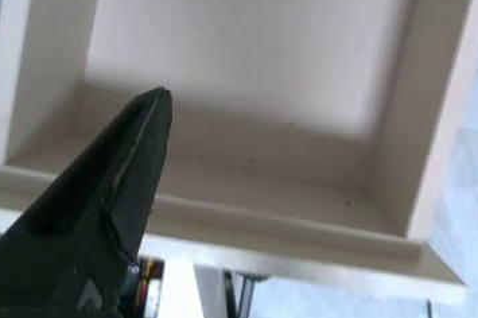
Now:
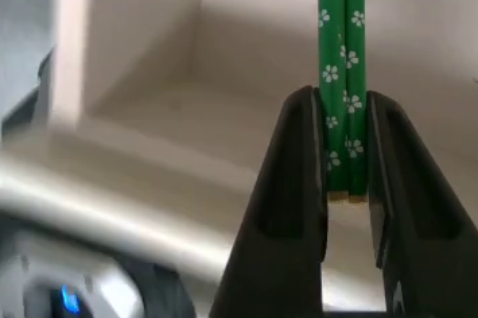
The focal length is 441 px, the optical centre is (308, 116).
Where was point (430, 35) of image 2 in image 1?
[258, 95]
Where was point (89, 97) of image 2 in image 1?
[7, 149]
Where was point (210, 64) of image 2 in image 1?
[91, 123]
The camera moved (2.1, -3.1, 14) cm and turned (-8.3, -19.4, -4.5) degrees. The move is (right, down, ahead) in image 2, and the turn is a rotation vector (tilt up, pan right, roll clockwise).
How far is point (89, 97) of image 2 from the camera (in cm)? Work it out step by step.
In image 1: (7, 149)
Lens distortion: small
With the camera's turn undone = (7, 149) rotated by (8.3, 19.4, 4.5) degrees = (191, 69)
Parallax in x = 191 - 89 = 102 px
Pixels from centre = 191 - 308 = -117 px
Depth = (focal length * move right - pixels from centre * move ahead) / parallax = (441 * 2.1 - (-117) * 14) / 102 = (926.1 - (-1638)) / 102 = 2564.1 / 102 = 25.1 cm
